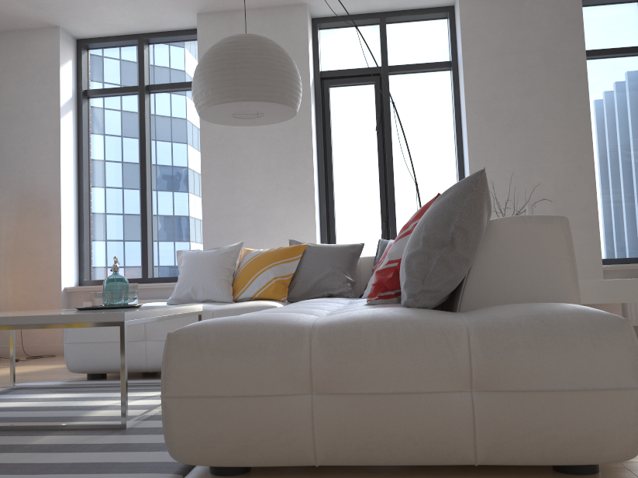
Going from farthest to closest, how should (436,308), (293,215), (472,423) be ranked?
(293,215) > (436,308) > (472,423)

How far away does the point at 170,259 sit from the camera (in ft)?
21.2

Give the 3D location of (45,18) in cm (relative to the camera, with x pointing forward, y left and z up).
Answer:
(605, 245, 197)

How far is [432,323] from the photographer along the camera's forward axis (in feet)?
6.02

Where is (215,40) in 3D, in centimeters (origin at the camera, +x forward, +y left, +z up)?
(607, 93, 177)

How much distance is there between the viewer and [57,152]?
615 cm

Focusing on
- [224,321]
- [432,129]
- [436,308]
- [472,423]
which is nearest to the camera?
[472,423]

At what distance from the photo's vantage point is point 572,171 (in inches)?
224

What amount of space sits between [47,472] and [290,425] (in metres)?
0.75

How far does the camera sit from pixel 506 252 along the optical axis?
7.49 ft

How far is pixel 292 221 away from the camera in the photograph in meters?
5.89

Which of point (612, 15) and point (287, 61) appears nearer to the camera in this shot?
point (287, 61)

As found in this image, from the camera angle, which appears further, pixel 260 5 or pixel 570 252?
pixel 260 5

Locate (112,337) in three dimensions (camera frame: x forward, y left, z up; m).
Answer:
(4.09, 1.23, -0.59)

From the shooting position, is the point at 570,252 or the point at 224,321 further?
the point at 570,252

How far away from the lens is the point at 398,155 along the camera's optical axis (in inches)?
248

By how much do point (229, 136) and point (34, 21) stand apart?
2.07m

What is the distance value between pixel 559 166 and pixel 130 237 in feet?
12.8

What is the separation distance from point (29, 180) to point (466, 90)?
3958 mm

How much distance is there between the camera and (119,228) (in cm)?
653

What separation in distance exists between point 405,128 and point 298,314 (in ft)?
14.8

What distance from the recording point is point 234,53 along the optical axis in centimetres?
347

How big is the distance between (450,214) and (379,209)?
4.15 metres
